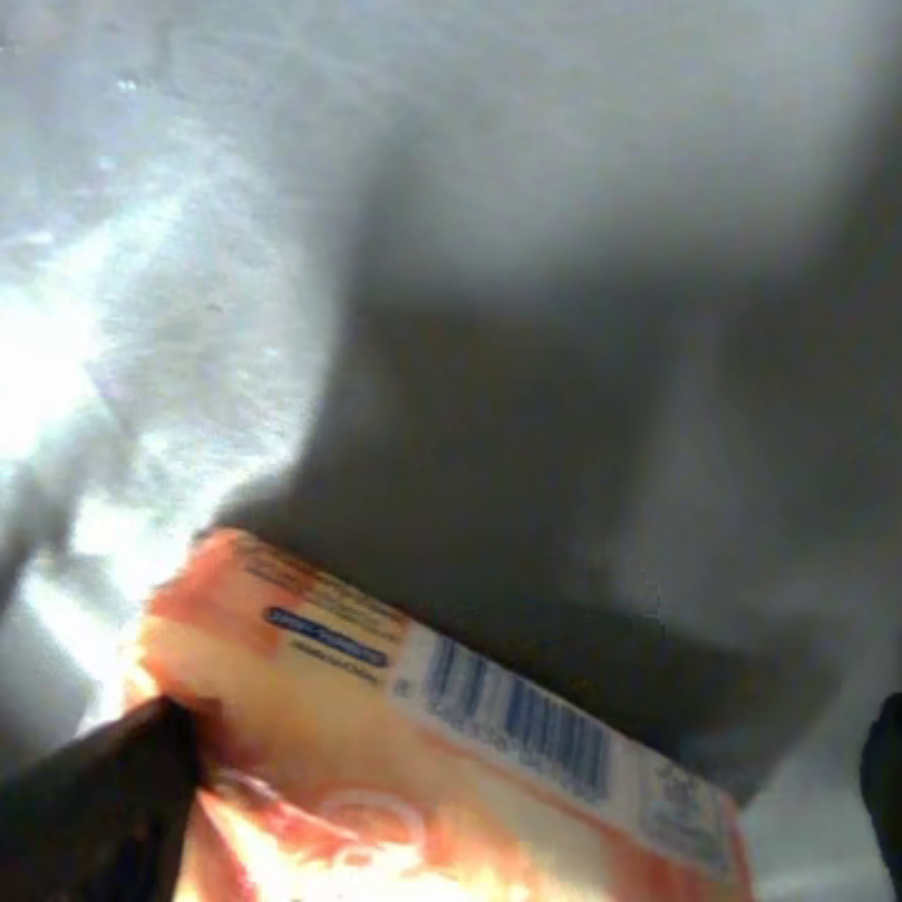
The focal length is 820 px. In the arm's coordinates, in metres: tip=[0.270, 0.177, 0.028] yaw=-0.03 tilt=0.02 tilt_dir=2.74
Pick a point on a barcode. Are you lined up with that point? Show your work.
Barcode: at (482, 699)
Going straight down, the gripper lands at: (517, 739)
Gap right in the image ≈ -0.004 m
Gap up in the image ≈ 0.006 m
Image right, in the arm's axes = (cos(yaw), sin(yaw)) = (cos(-0.03), sin(-0.03)) = (1.000, -0.030)
Image up, in the arm's axes = (-sin(yaw), cos(yaw)) = (0.030, 1.000)
Move = gap right × image right + gap up × image up = -0.004 × (1.000, -0.030) + 0.006 × (0.030, 1.000) = (-0.004, 0.006) m
New position = tip + move = (0.270, 0.177) + (-0.004, 0.006) = (0.266, 0.183) m
Distance to move = √((-0.004)² + 0.006²) = 0.007 m
Lined up (within 0.02 m)? 0.007 < 0.02, so yes
